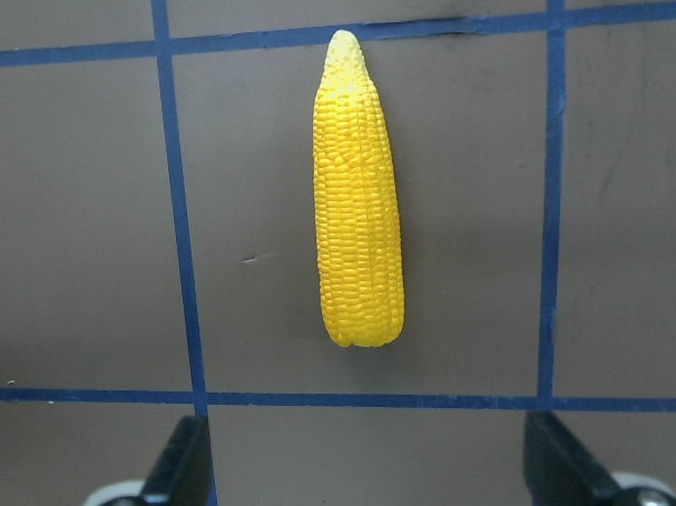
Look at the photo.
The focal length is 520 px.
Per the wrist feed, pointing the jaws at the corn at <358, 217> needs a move up.
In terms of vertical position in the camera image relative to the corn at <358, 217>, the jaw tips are further down.
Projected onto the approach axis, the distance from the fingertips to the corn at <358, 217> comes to 5.2 inches.
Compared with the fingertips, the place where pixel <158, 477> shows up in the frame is lower.
